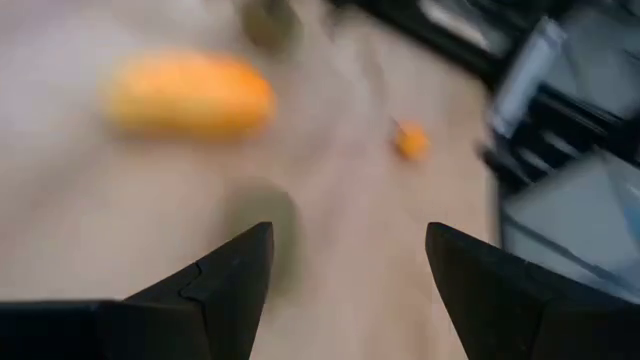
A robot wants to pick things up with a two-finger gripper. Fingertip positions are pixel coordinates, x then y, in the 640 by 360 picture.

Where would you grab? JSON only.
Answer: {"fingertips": [[406, 125], [413, 170]]}

